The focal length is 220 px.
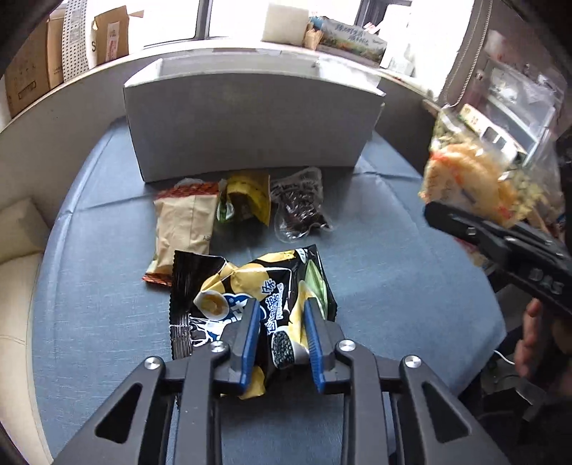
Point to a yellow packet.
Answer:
[247,197]

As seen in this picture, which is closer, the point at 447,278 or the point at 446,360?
the point at 446,360

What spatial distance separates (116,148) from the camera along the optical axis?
0.25 m

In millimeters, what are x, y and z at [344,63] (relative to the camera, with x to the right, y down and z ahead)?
(125, -368, 310)

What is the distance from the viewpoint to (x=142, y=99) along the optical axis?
135 millimetres

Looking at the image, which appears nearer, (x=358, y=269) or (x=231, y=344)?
(x=231, y=344)

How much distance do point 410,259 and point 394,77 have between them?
72.4 cm

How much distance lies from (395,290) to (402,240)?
0.07m

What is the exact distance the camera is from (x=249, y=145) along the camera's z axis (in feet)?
0.73

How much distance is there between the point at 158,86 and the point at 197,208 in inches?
4.87

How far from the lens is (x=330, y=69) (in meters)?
0.33

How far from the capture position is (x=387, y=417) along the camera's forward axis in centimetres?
12.1

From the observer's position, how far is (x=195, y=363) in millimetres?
66

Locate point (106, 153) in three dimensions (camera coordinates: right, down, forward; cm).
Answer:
(-27.6, -14.9, 23.9)

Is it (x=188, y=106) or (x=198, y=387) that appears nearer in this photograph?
(x=198, y=387)

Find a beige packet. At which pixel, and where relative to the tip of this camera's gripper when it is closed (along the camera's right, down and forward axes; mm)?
(184,224), offset (-75, -53, 26)

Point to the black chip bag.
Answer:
(250, 297)

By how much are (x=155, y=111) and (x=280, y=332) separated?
21.3cm

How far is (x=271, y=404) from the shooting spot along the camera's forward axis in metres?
0.12

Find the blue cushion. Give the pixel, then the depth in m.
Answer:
(107, 286), 0.142 m

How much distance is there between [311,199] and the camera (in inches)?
8.60
